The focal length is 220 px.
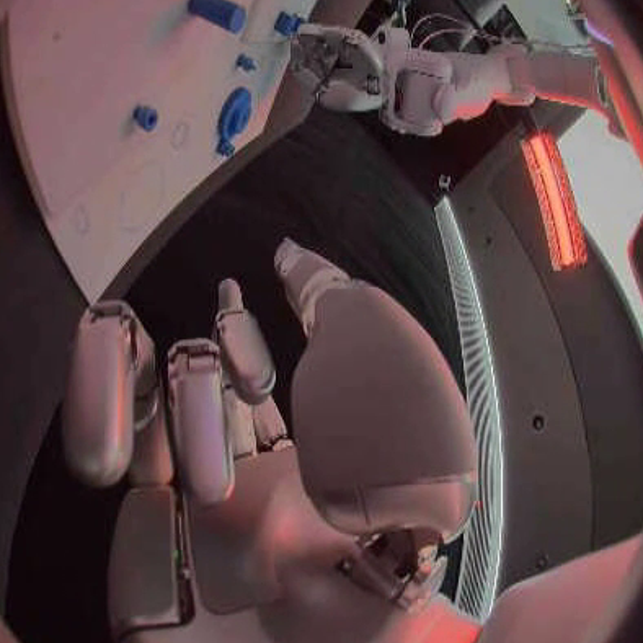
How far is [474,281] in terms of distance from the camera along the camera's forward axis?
1539 millimetres

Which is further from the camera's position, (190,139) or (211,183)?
(211,183)

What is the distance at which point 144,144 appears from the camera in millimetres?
118

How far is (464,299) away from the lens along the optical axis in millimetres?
1536

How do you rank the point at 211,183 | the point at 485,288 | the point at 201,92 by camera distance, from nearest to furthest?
the point at 201,92, the point at 211,183, the point at 485,288

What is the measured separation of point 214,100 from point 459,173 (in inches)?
116.25

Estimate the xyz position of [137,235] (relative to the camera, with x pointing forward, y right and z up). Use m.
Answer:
(0.176, -0.195, 0.076)

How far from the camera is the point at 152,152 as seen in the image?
13.3cm

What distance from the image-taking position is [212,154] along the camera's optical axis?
24.4 cm

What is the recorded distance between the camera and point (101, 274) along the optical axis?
0.141 meters

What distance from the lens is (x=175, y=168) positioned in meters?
0.183

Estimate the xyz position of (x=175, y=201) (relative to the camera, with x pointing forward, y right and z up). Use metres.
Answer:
(0.219, -0.179, 0.122)

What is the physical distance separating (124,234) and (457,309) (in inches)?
74.07

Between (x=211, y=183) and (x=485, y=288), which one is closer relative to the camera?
(x=211, y=183)

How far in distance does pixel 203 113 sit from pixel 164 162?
0.202 feet

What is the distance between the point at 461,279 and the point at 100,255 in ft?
6.733

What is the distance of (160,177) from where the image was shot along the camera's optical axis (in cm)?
16.5

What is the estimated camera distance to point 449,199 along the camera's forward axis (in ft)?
7.248

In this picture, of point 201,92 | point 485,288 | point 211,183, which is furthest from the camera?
point 485,288

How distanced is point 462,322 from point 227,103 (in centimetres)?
173.0

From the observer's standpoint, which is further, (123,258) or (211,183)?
(211,183)

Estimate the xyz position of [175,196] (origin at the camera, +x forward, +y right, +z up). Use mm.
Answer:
(213, -175, 124)
